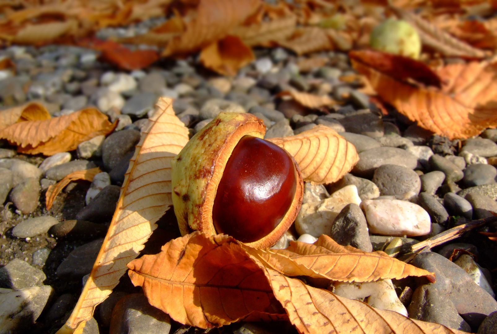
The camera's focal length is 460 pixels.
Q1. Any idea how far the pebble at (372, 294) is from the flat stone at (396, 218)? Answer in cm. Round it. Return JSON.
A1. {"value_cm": 4}

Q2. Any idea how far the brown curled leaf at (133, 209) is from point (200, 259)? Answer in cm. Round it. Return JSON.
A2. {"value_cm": 4}

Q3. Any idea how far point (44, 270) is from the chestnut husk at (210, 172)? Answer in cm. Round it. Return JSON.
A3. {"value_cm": 8}

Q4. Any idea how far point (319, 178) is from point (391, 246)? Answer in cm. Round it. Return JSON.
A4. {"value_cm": 5}

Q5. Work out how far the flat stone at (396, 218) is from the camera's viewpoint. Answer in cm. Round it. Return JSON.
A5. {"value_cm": 19}

